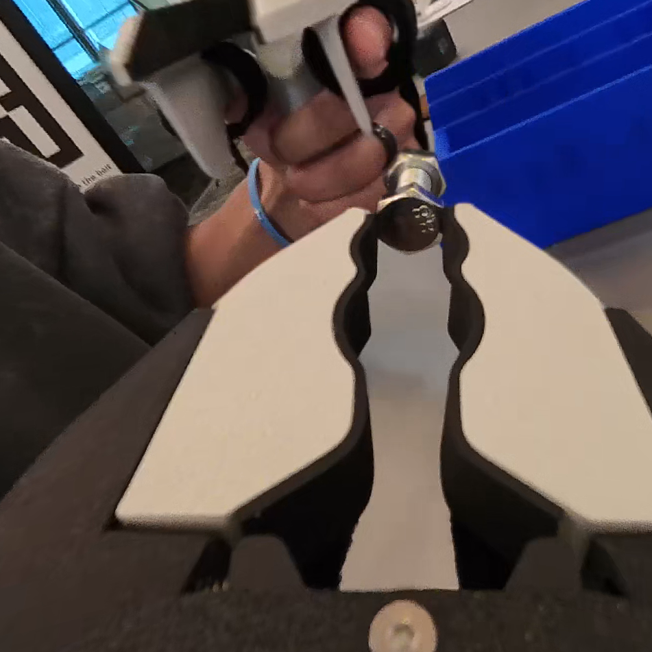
What's the z-distance of the silver nut at <416, 171> from the camera?
A) 6.9 cm
B) 14.6 cm
B
Tell me how far into the scene pixel <37, 264> sits, measured from the camera.
A) 63.0 cm
B) 148.8 cm
C) 96.8 cm
D) 41.0 cm
D
Pixel <81, 162> — depth?
A) 291.2 cm
B) 34.4 cm
C) 70.0 cm
D) 142.8 cm
C
Camera distance of the silver bolt at <411, 231>?
A) 3.5 cm
B) 13.5 cm
C) 5.5 cm
D) 8.7 cm
B
Guess how far pixel <312, 59> is from the lens.
A) 19.7 cm
B) 11.3 cm
C) 6.5 cm
D) 34.3 cm
A
Tell me the distance between the camera and pixel <213, 105>.
A) 20.5 cm
B) 11.4 cm
C) 6.4 cm
D) 3.6 cm
A
